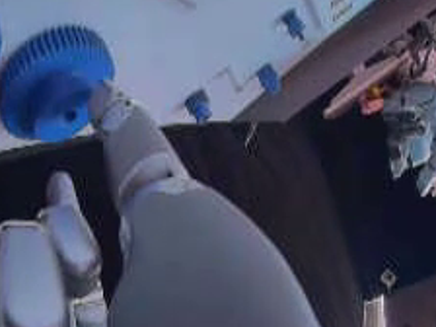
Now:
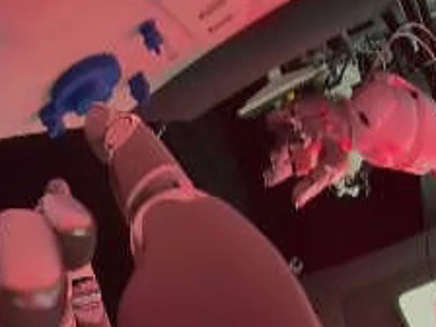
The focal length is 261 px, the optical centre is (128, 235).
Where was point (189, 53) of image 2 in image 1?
[312, 42]
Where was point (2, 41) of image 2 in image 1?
[195, 15]
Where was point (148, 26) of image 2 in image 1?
[291, 15]
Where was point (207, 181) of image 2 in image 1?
[297, 187]
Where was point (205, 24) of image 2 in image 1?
[333, 12]
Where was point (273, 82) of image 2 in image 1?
[357, 78]
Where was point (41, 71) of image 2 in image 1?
[207, 52]
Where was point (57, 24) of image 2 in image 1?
[236, 5]
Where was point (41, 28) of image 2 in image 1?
[225, 7]
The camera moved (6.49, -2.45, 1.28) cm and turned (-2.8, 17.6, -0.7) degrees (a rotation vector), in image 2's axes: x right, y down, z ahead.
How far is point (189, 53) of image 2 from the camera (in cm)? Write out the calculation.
In image 1: (312, 42)
Lens distortion: too large to triangulate
Depth ≈ 25.6 cm
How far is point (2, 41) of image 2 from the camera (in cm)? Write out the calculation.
In image 1: (195, 15)
Lens distortion: too large to triangulate
Depth ≈ 11.1 cm
